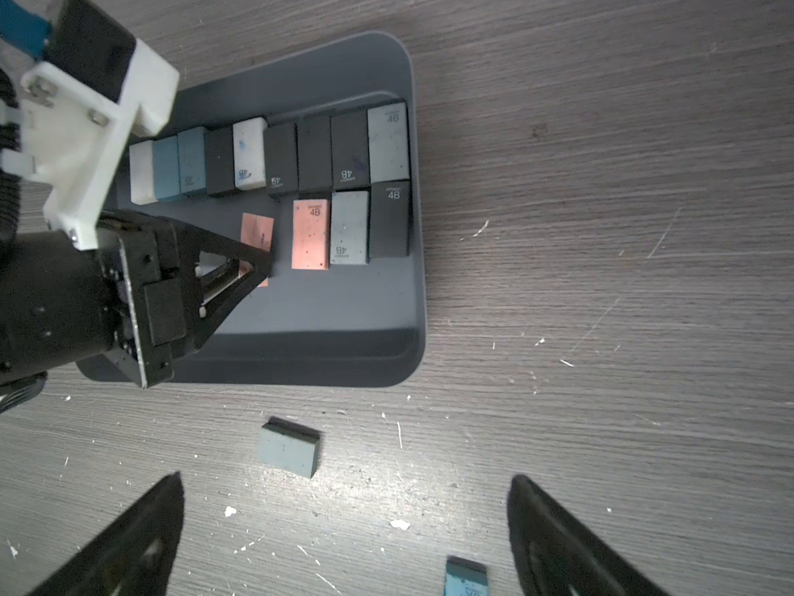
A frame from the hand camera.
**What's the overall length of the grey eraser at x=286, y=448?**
4.6 cm

